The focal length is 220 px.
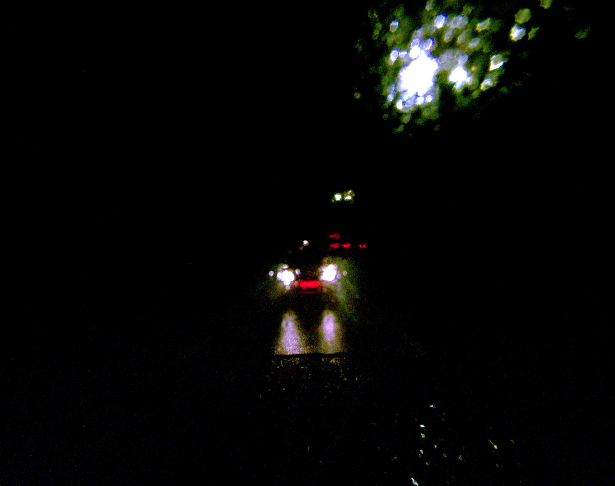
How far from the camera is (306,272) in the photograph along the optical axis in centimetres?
600

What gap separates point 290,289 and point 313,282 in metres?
0.66

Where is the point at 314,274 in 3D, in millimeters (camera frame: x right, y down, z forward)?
(156, 817, 6037)

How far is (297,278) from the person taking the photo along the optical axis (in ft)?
19.8

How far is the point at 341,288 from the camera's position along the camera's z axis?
7917 mm

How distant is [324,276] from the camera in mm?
6187

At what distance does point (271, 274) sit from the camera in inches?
481

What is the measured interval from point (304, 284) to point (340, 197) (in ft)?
121

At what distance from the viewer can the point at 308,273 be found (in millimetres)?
5932

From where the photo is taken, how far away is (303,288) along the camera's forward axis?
5.87 m

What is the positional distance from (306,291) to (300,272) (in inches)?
27.4

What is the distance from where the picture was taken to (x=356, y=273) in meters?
11.5

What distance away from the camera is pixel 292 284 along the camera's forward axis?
612 cm

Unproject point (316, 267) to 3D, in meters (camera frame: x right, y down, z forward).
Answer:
(0.23, 0.61, 5.95)

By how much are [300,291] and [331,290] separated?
89cm

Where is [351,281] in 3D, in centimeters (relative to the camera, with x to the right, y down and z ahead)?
(185, 153, 928)
